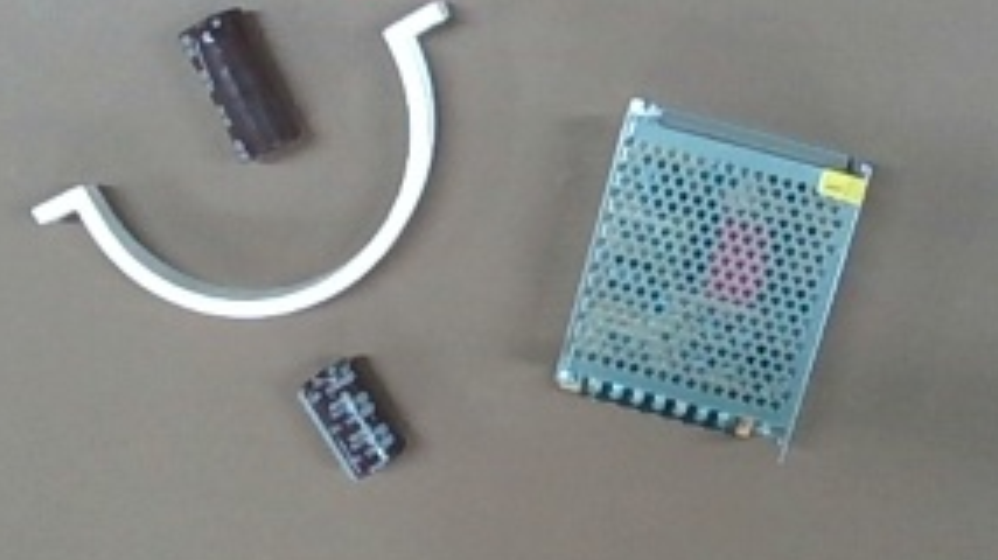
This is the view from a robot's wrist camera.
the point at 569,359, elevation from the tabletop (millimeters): 19
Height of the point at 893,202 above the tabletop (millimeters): 0
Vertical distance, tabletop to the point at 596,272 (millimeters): 22
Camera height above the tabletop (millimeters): 586
